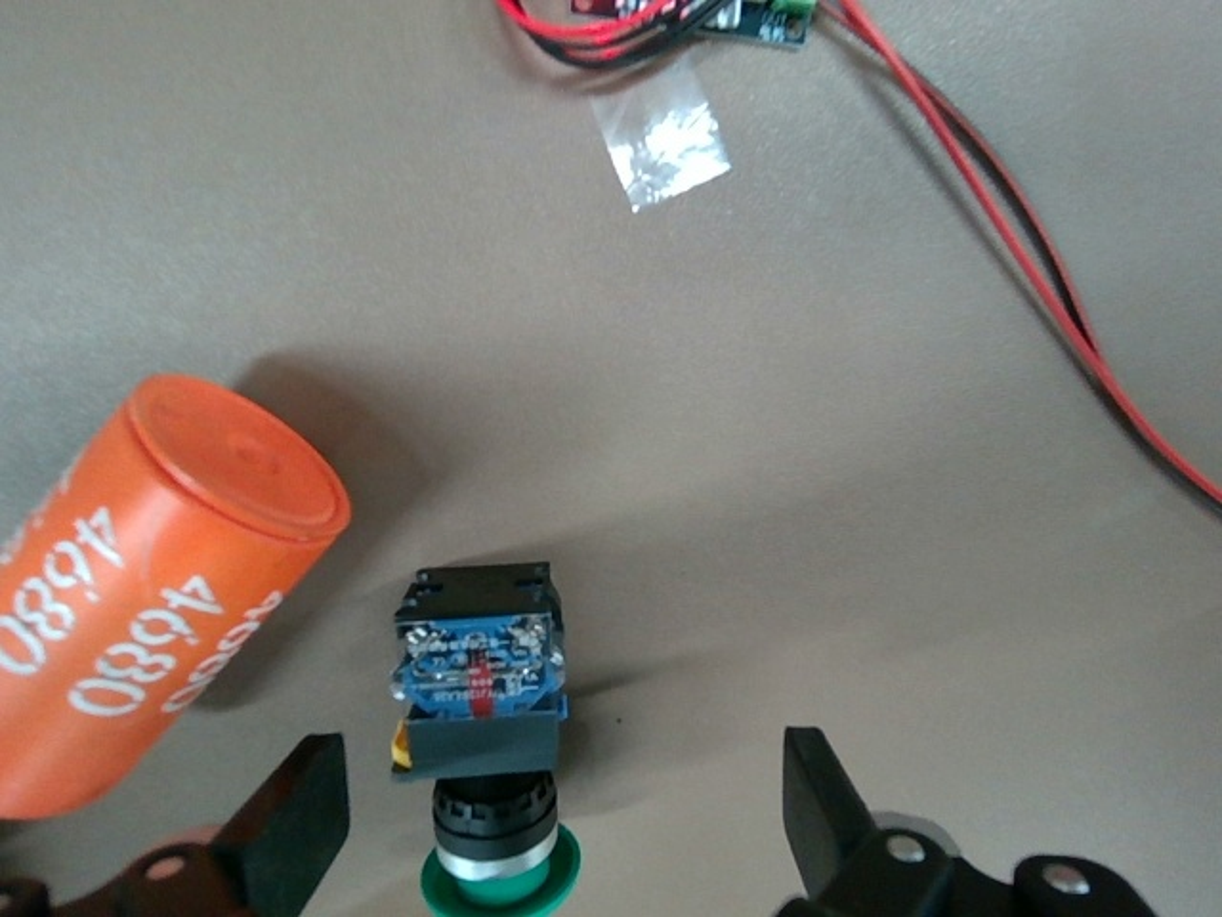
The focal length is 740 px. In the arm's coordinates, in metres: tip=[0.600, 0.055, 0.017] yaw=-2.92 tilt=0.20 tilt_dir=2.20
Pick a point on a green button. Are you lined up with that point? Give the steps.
Green button: pixel (482, 736)
Spot straight below the gripper: (568, 681)
Gap right in the picture: about -0.019 m
Gap up in the picture: about 0.005 m (measured in the arm's xy plane; from this camera angle, the point appears below the landing spot)
Picture right, in the arm's axes = (cos(yaw), sin(yaw)) = (cos(-2.92), sin(-2.92)) = (-0.976, -0.220)
Picture up, in the arm's axes = (-sin(yaw), cos(yaw)) = (0.220, -0.976)
Move = gap right * picture right + gap up * picture up = -0.019 * (-0.976, -0.220) + 0.005 * (0.220, -0.976) = (0.020, -0.001) m
Goal = tip + move = (0.600, 0.055) + (0.020, -0.001) = (0.620, 0.054) m
Length of the move = sqrt(0.020^2 + (-0.001)^2) = 0.02002 m
Lined up (within 0.02 m)? 0.02002 >= 0.02, so no
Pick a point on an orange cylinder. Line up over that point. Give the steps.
Orange cylinder: pixel (144, 593)
Spot straight below the gripper: (568, 681)
Gap right in the picture: about -0.073 m
Gap up in the picture: about 0.049 m
Picture right, in the arm's axes = (cos(yaw), sin(yaw)) = (cos(-2.92), sin(-2.92)) = (-0.976, -0.220)
Picture up, in the arm's axes = (-sin(yaw), cos(yaw)) = (0.220, -0.976)
Move = gap right * picture right + gap up * picture up = -0.073 * (-0.976, -0.220) + 0.049 * (0.220, -0.976) = (0.082, -0.032) m
Goal = tip + move = (0.600, 0.055) + (0.082, -0.032) = (0.682, 0.023) m
Length of the move = sqrt(0.082^2 + (-0.032)^2) = 0.088 m
Lined up to begin with (within 0.02 m)? 0.088 >= 0.02, so no
